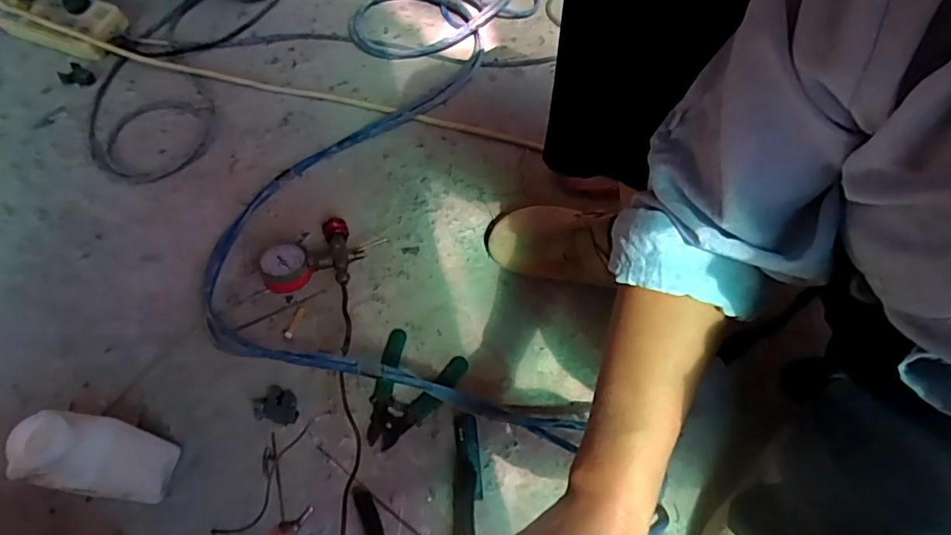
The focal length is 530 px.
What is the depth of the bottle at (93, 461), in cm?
49.6
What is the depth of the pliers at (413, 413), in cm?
60.3
